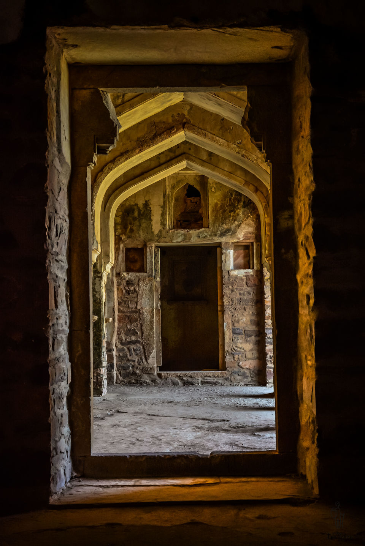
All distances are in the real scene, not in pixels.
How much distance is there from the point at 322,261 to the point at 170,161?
5.57 metres

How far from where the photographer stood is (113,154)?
694cm

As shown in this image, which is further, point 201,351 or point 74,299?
point 201,351

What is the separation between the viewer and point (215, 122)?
677 centimetres

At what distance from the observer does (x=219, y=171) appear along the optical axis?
762cm

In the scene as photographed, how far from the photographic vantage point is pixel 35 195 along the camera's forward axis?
2658mm

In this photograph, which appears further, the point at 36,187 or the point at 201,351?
the point at 201,351

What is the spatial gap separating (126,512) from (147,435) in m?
2.17

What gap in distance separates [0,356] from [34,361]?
0.19 meters

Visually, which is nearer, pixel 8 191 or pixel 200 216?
pixel 8 191

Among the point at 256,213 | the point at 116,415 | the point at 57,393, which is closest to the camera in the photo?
the point at 57,393

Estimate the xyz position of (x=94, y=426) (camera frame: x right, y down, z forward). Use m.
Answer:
(-0.97, 1.70, 5.13)

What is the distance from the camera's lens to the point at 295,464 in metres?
3.00

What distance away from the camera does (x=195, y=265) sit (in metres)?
11.4

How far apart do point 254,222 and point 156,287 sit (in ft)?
7.58

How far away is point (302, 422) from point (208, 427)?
2391 mm

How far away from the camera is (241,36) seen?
9.14 ft

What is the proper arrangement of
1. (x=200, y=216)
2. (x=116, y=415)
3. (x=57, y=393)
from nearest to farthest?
(x=57, y=393)
(x=116, y=415)
(x=200, y=216)

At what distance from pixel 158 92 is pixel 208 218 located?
228 inches

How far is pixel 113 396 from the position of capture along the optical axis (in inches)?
295

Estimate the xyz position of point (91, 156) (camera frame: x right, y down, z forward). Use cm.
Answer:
(-63, -80, 319)

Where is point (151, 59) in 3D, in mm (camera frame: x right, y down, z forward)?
(-208, -1431, 3113)

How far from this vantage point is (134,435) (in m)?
4.67
